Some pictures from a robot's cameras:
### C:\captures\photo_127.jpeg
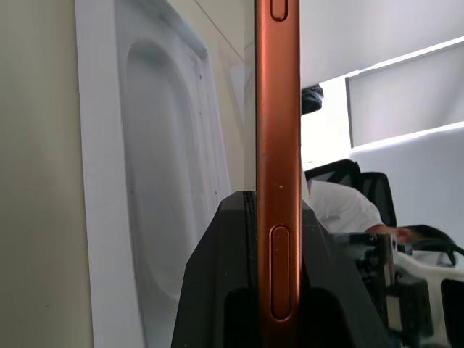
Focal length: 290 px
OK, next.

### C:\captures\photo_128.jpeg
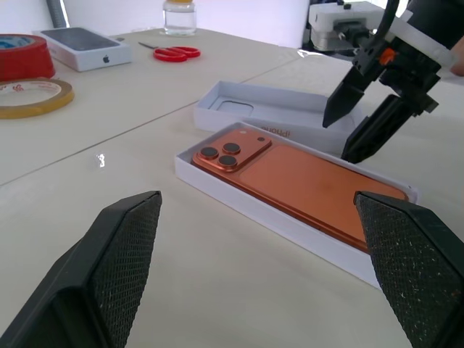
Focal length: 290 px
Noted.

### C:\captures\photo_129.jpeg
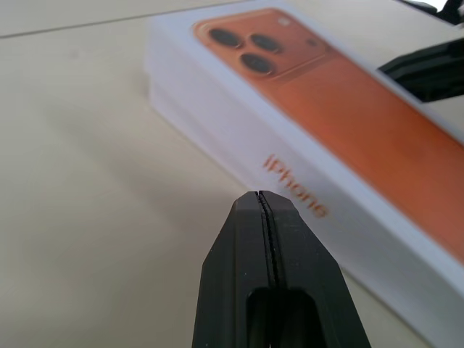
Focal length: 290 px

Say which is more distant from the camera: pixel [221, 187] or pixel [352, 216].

pixel [221, 187]

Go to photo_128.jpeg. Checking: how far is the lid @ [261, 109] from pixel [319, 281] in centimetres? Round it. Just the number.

24

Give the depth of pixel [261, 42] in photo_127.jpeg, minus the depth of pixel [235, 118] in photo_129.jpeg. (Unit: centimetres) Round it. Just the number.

-6

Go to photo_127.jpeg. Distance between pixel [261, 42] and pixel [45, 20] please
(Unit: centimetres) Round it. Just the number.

9

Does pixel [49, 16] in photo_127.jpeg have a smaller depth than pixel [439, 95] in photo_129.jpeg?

Yep

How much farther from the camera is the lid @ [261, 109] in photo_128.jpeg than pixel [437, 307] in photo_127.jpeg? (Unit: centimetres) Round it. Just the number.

18

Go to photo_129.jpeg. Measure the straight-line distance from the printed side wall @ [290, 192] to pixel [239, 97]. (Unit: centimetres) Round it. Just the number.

4

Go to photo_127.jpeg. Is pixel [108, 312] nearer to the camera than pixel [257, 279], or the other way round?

pixel [257, 279]

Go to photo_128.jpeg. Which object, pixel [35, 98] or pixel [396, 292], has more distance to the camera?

pixel [35, 98]

